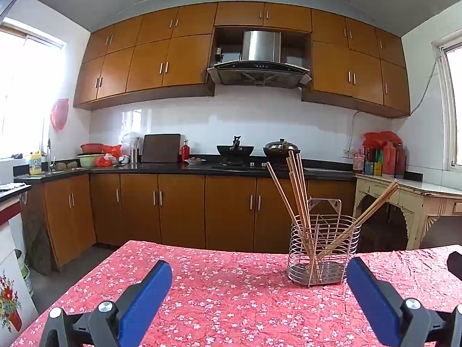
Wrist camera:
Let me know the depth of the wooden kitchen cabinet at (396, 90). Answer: 1530 mm
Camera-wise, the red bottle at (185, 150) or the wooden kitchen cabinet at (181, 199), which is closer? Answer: the wooden kitchen cabinet
